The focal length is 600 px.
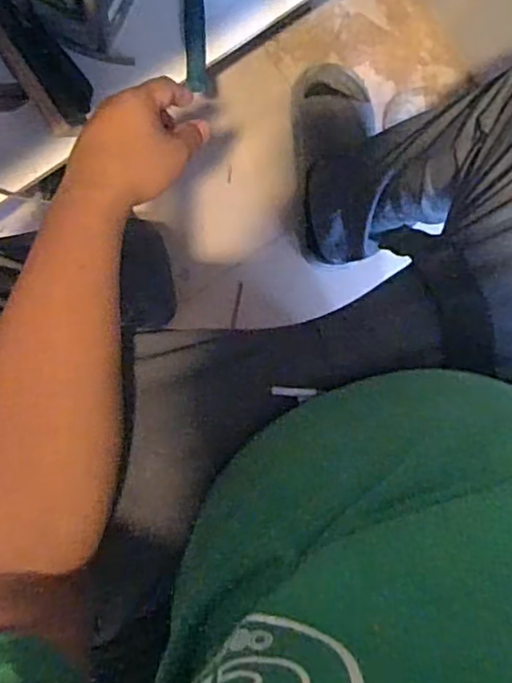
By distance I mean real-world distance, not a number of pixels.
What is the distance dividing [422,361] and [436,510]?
174 mm

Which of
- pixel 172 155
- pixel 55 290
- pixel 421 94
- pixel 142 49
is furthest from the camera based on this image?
pixel 421 94

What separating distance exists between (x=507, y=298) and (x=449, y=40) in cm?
60.1

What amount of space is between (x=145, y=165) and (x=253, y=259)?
49.1cm

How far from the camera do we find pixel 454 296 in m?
0.423

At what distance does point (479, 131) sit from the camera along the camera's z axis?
20.67 inches

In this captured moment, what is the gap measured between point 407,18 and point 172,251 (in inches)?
18.92

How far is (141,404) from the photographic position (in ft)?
1.353

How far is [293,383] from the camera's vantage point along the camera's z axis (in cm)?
42.7

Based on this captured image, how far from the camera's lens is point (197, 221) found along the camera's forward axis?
0.848 m

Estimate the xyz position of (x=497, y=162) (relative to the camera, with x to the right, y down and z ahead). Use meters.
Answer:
(0.189, -0.143, 0.485)

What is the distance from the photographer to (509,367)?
0.426 meters

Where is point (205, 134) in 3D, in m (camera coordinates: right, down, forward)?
(-0.041, -0.167, 0.468)

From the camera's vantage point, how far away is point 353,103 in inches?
31.26

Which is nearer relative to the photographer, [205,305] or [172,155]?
[172,155]

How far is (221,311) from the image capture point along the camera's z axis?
2.878ft

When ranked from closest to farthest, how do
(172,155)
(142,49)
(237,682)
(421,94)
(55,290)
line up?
(237,682) < (55,290) < (172,155) < (142,49) < (421,94)

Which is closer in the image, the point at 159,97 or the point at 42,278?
the point at 42,278

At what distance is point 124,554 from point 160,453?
65 mm

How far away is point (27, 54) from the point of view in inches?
22.79

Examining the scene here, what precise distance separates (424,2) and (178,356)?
71.2 centimetres

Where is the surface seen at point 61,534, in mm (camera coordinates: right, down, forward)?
(-102, 98, 320)

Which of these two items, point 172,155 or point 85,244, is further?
point 172,155
